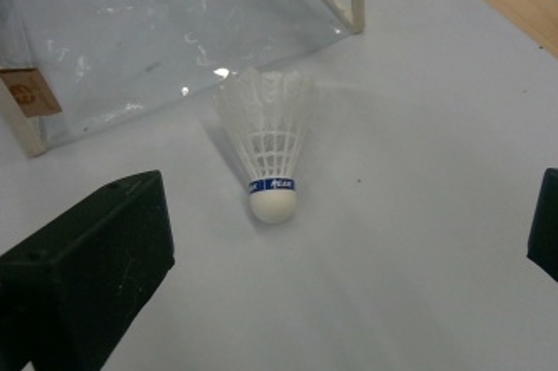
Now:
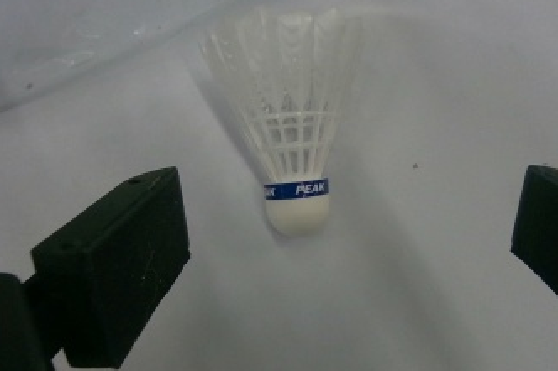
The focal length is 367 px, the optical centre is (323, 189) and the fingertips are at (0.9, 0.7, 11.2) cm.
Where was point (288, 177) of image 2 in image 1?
[265, 176]
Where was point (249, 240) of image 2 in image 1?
[236, 232]
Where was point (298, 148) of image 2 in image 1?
[273, 155]
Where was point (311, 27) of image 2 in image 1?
[282, 80]
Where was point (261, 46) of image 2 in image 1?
[251, 89]
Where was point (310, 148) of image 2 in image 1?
[281, 156]
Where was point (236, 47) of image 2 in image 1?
[235, 91]
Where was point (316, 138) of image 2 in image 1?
[286, 150]
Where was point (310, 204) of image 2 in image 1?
[281, 194]
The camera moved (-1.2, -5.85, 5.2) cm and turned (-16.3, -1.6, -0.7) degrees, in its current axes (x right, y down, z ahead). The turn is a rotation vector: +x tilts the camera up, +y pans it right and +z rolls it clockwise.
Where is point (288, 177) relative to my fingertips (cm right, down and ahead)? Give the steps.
Same point in image 1: (265, 176)
Lens distortion: small
Without the rotation = (265, 176) rotated by (16.3, 1.6, 0.7) degrees = (274, 67)
Parallax in y = 67 - 177 = -110 px
Pixels from centre = 67 - 189 = -122 px
Depth = (focal length * move down - pixels from centre * move ahead) / parallax = (367 * (-5.85) - (-122) * 5.2) / (-110) = (-2146.95 - (-634.4)) / (-110) = -1512.55 / (-110) = 13.8 cm
Right of the camera = (x - centre x) * depth / focal length = (288 - 323) * 13.8 / 367 = -1.3 cm
Down from the camera = (y - centre y) * depth / focal length = (177 - 189) * 13.8 / 367 = -0.5 cm
From the fingertips = (right, down, depth) - fingertips = (-1.3, -0.5, 13.8) - (0.9, 0.7, 11.2) = (-2.2, -1.2, 2.6) cm
Between the fingers? no
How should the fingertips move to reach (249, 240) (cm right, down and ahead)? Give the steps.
Same point in image 1: (236, 232)
Lens distortion: small
Without the rotation = (236, 232) rotated by (16.3, 1.6, 0.7) degrees = (246, 126)
Parallax in y = 126 - 240 = -114 px
Pixels from centre = 126 - 189 = -63 px
Depth = (focal length * move down - pixels from centre * move ahead) / parallax = (367 * (-5.85) - (-63) * 5.2) / (-114) = (-2146.95 - (-327.6)) / (-114) = -1819.35 / (-114) = 16.0 cm
Right of the camera = (x - centre x) * depth / focal length = (249 - 323) * 16.0 / 367 = -3.2 cm
Down from the camera = (y - centre y) * depth / focal length = (240 - 189) * 16.0 / 367 = 2.2 cm
From the fingertips = (right, down, depth) - fingertips = (-3.2, 2.2, 16.0) - (0.9, 0.7, 11.2) = (-4.1, 1.5, 4.8) cm
Between the fingers? no
